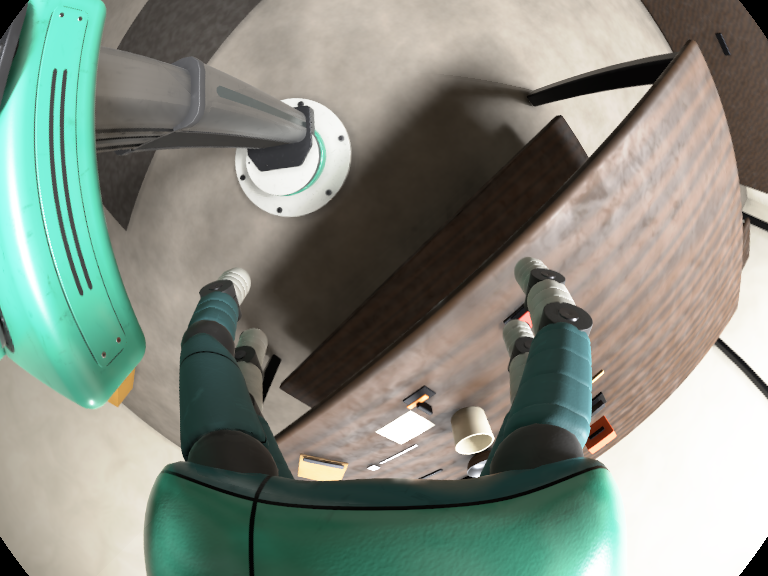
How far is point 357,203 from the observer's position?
1064mm

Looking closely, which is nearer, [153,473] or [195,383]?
[195,383]

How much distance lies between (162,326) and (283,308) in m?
0.923

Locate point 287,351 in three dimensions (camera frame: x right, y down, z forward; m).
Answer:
(-0.517, 0.340, 1.390)

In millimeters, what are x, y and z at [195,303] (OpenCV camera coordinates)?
(-1029, 85, 1261)

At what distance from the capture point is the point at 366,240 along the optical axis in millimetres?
1133

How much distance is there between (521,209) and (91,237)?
988 mm

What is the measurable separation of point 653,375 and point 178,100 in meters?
1.131

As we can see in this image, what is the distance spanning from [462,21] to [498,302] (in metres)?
1.165

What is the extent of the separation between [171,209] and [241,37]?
0.869m

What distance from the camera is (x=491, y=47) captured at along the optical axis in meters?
0.758

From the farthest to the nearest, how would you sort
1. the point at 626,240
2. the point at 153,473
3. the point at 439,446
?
1. the point at 153,473
2. the point at 439,446
3. the point at 626,240

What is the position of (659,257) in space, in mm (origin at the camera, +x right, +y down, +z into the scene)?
(497, -55, 317)

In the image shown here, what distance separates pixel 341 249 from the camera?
1.148 meters

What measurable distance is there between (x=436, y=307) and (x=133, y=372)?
2.506 m

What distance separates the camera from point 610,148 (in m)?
0.253

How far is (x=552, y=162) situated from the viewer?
2.428 ft

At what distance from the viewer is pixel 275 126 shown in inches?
21.67

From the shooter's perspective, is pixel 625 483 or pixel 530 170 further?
pixel 625 483

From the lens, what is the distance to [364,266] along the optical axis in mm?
1183

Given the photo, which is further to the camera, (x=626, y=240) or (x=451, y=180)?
(x=451, y=180)

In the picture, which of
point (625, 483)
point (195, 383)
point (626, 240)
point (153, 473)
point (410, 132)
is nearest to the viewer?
point (195, 383)

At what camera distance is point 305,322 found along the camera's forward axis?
1.308 m
